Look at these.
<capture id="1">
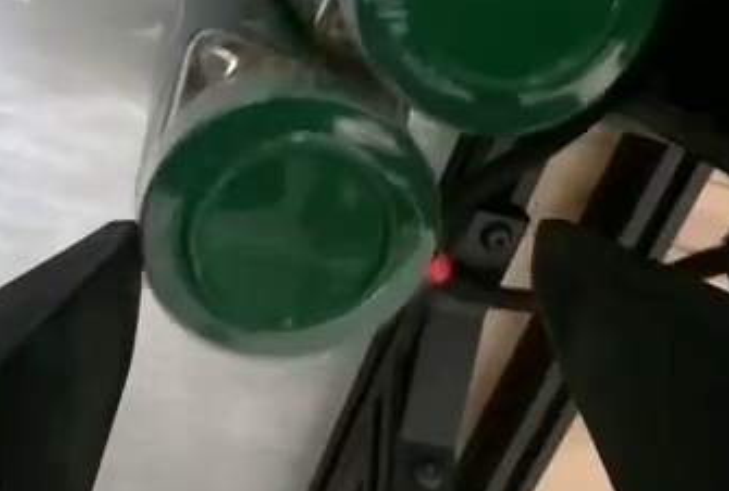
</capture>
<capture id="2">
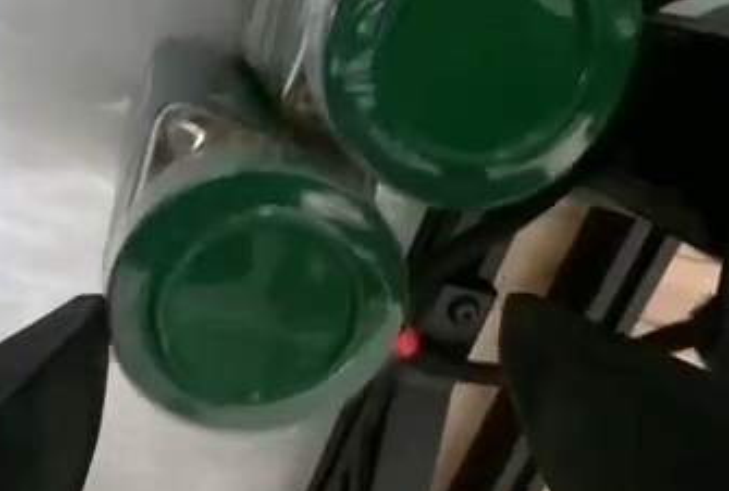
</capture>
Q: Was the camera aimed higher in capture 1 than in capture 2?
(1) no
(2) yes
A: 1
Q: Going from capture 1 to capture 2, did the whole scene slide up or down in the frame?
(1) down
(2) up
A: 1
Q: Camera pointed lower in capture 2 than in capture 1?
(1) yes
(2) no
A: 2
